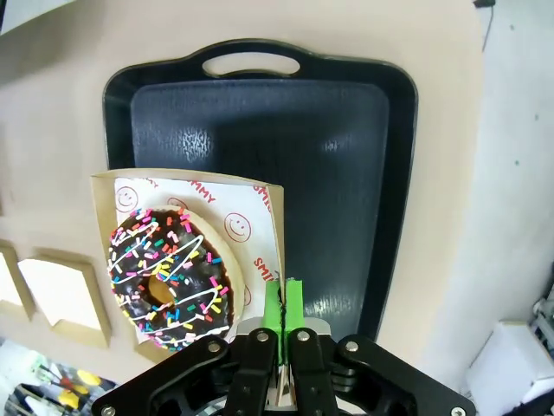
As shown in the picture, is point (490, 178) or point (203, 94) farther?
point (490, 178)

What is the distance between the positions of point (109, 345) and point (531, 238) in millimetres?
1728

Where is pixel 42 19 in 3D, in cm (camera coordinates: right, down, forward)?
(-28.3, -23.6, 24.5)

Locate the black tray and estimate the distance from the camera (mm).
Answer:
[329,147], 281 mm

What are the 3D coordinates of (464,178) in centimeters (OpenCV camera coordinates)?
(19.3, -3.8, 28.3)

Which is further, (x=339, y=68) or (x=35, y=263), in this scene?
(x=35, y=263)

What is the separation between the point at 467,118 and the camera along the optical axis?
261mm

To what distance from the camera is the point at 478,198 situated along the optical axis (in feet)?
3.798

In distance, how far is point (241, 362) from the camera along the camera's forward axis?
90mm

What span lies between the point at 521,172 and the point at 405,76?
1.314 metres

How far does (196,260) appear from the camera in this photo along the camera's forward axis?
0.502 feet

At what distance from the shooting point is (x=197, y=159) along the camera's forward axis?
0.972ft

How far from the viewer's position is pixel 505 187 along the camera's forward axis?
1.127 meters

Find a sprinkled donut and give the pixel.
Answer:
(170, 277)

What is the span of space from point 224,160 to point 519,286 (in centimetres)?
175.2

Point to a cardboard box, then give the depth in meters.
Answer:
(109, 195), 0.180 meters

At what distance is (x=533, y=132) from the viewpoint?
102.0 centimetres

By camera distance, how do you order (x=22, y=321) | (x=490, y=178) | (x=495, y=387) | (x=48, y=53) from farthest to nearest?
(x=495, y=387) > (x=490, y=178) > (x=22, y=321) > (x=48, y=53)

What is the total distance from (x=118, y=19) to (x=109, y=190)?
0.677 feet

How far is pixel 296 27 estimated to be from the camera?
24.6 cm
